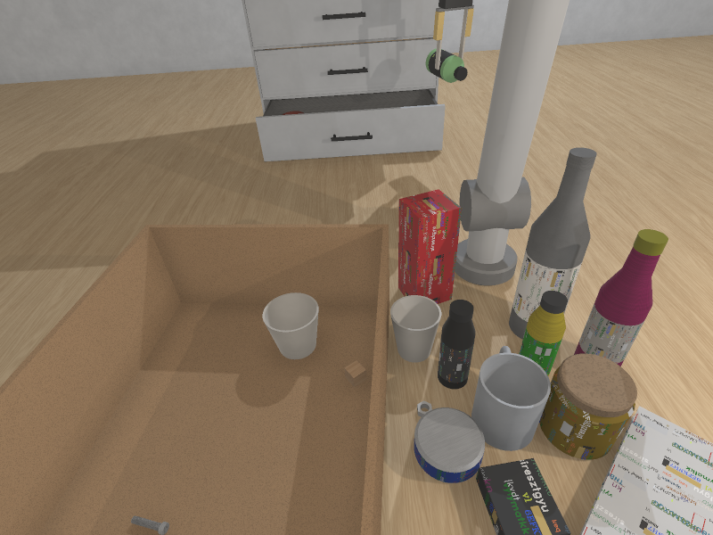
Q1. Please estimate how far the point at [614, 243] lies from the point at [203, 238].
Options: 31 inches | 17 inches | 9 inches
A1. 31 inches

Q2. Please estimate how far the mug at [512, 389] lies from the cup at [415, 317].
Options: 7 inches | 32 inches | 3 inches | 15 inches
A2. 7 inches

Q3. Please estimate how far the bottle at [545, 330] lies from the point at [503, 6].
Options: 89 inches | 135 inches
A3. 89 inches

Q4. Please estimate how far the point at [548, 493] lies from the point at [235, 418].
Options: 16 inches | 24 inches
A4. 16 inches

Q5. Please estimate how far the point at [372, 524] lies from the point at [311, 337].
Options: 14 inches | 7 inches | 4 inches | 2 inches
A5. 14 inches

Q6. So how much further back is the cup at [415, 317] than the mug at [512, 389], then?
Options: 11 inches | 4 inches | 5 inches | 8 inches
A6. 4 inches

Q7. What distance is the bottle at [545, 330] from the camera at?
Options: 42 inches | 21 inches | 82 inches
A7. 21 inches

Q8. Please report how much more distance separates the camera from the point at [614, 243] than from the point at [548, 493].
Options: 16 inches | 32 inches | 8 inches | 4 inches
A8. 16 inches

